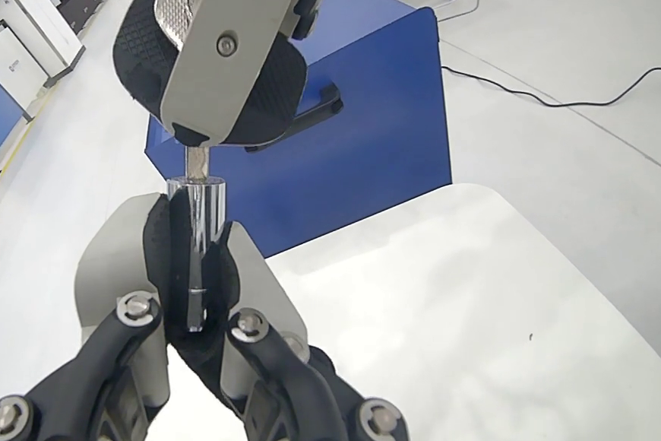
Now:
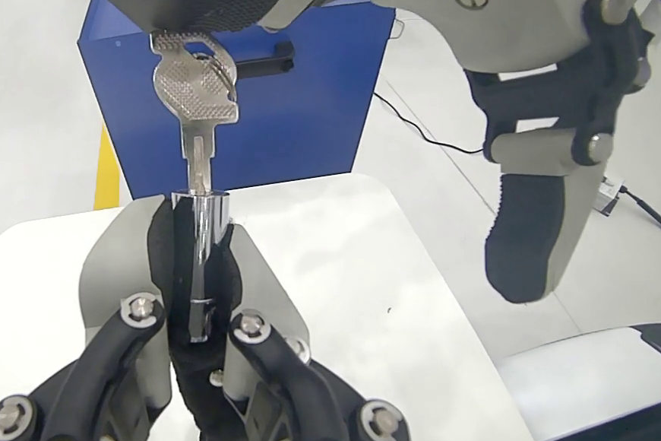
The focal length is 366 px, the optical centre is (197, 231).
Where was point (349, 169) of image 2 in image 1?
[448, 180]
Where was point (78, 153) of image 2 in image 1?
hidden
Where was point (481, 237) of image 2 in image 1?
[656, 200]
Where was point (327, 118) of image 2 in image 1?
[401, 137]
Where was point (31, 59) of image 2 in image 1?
[127, 155]
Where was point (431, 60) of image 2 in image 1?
[523, 18]
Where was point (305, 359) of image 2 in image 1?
on the gripper
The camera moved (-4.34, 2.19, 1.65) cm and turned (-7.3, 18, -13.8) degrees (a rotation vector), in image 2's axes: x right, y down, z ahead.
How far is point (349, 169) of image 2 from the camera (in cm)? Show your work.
In image 1: (448, 180)
Lens distortion: too large to triangulate
Estimated depth ≈ 65.3 cm
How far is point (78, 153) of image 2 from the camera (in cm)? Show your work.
In image 1: hidden, so can't triangulate
Estimated depth ≈ 163.8 cm
